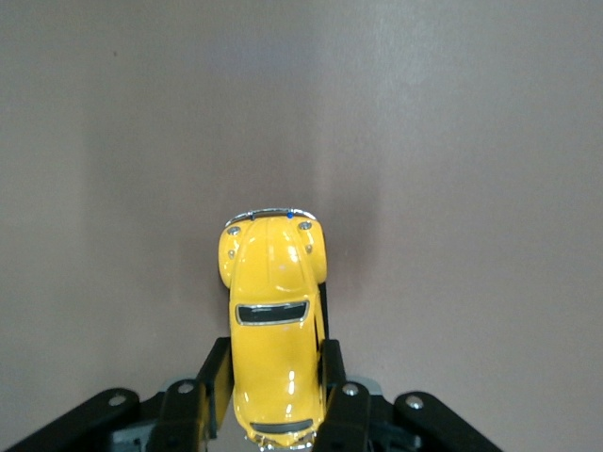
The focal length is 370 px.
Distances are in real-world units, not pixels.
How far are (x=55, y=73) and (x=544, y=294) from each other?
26.2 cm

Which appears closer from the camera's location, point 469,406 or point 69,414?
point 69,414

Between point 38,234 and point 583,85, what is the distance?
0.274 meters

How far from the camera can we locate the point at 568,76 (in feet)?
0.564

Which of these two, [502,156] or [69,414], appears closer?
[69,414]

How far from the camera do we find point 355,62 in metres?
0.172

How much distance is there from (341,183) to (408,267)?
53 millimetres

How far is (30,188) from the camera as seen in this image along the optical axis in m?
0.177

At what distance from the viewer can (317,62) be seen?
17.2 centimetres

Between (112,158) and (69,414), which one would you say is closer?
(69,414)

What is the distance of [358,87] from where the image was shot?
0.568 feet

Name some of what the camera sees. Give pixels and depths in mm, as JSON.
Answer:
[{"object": "yellow beetle car", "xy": [272, 311], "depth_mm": 142}]

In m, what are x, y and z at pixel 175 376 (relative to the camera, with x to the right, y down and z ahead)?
(-0.064, 0.075, 0.182)

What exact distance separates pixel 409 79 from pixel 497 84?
42 millimetres

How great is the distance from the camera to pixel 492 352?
0.181 meters

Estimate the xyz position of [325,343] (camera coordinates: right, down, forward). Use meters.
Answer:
(0.009, 0.048, 0.150)

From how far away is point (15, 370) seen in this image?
0.183 metres

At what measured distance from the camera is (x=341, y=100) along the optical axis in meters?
0.173
